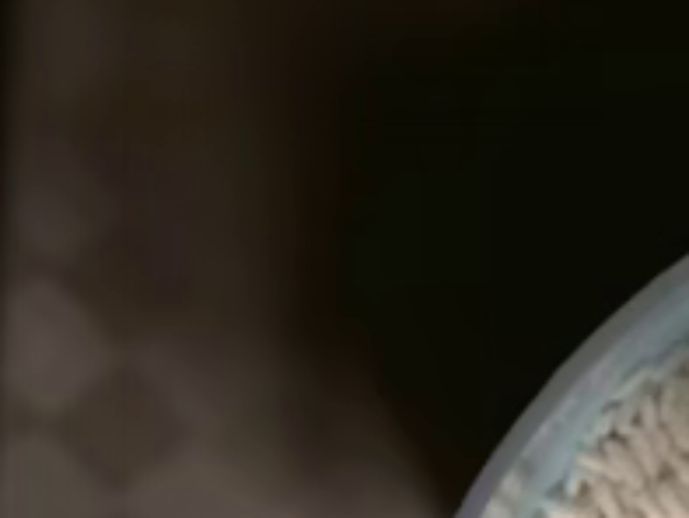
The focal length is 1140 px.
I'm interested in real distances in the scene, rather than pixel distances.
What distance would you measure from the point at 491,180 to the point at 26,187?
0.049m

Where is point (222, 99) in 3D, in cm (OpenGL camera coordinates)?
(-1.2, 1.6, -12.5)

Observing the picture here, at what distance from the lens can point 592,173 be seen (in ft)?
0.392

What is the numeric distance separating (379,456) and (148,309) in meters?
0.029

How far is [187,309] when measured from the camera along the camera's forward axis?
129 millimetres

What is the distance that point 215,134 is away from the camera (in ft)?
0.413

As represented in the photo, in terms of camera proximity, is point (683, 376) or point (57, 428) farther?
point (57, 428)

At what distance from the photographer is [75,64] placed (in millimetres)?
129

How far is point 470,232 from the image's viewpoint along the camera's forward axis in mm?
122

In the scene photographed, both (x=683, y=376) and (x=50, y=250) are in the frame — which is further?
(x=50, y=250)

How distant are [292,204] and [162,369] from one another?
0.023 m

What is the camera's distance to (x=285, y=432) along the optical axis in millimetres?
127

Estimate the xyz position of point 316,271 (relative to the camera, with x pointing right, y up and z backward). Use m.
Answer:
(-0.002, -0.001, -0.125)

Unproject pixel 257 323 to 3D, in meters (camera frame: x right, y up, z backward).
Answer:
(-0.009, -0.007, -0.127)

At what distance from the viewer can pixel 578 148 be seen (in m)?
0.120

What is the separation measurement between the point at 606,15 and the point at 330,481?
5.8cm

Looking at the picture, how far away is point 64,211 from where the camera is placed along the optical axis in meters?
0.131

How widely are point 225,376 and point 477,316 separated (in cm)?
2.8

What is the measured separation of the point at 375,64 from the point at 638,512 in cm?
5.3

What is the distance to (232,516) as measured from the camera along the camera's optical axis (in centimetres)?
13.0
